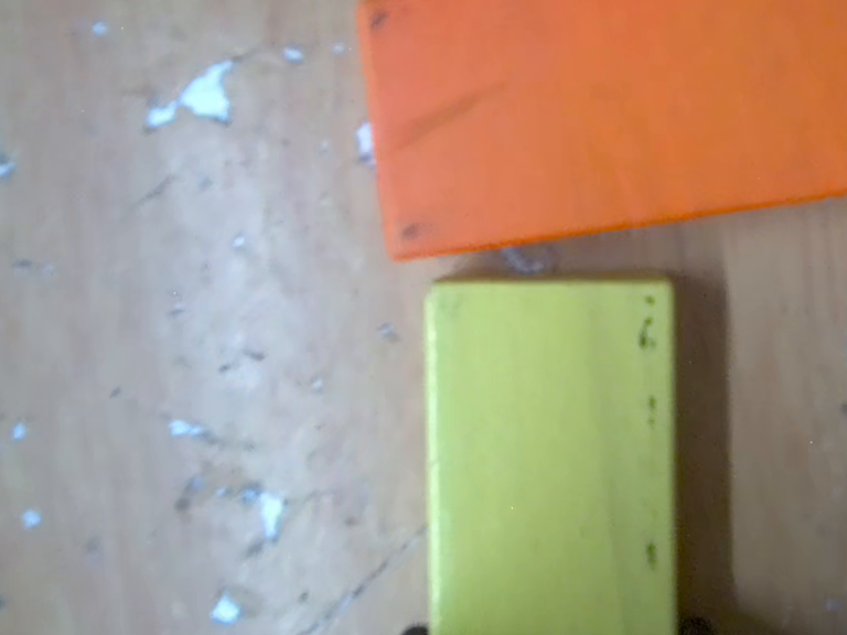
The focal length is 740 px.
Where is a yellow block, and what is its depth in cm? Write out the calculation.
Location: (551, 356)
Edge pixels: (431, 597), (675, 595)
Size in pixels = √((675 - 431)² + (597 - 595)²) = 244 px
Physical size ≈ 2.8 cm
Distance = focal length · physical size / size in pixels = 740 · 2.8 / 244 = 8.5 cm
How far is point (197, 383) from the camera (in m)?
0.102
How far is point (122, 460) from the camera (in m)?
0.103
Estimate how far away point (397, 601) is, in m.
0.100
